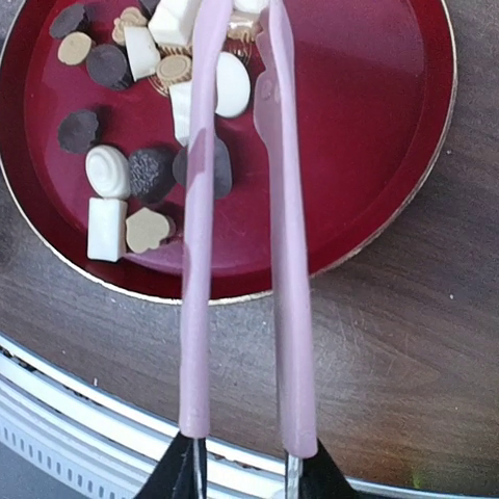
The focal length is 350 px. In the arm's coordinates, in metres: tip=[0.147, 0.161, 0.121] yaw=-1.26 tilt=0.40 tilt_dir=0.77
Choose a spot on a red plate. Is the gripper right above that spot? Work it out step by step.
Red plate: pixel (376, 64)
Spot straight below the gripper: (280, 327)
Error right in the picture ≈ 0.062 m
Error up in the picture ≈ 0.154 m
Picture right, in the arm's axes = (cos(yaw), sin(yaw)) = (cos(-1.26), sin(-1.26)) = (0.306, -0.952)
Picture up, in the arm's axes = (-sin(yaw), cos(yaw)) = (0.952, 0.306)
Move = error right * picture right + error up * picture up = 0.062 * (0.306, -0.952) + 0.154 * (0.952, 0.306) = (0.166, -0.012) m
Goal = tip + move = (0.147, 0.161) + (0.166, -0.012) = (0.313, 0.149) m
Distance to move = sqrt(0.166^2 + (-0.012)^2) = 0.166 m
Lined up (within 0.02 m)? 0.166 >= 0.02, so no
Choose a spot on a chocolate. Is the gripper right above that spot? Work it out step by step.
Chocolate: pixel (79, 129)
Spot straight below the gripper: (280, 327)
Error right in the picture ≈ -0.116 m
Error up in the picture ≈ 0.122 m
Picture right, in the arm's axes = (cos(yaw), sin(yaw)) = (cos(-1.26), sin(-1.26)) = (0.306, -0.952)
Picture up, in the arm's axes = (-sin(yaw), cos(yaw)) = (0.952, 0.306)
Move = error right * picture right + error up * picture up = -0.116 * (0.306, -0.952) + 0.122 * (0.952, 0.306) = (0.081, 0.148) m
Goal = tip + move = (0.147, 0.161) + (0.081, 0.148) = (0.228, 0.309) m
Distance to move = sqrt(0.081^2 + 0.148^2) = 0.169 m
Lined up (within 0.02 m)? 0.169 >= 0.02, so no
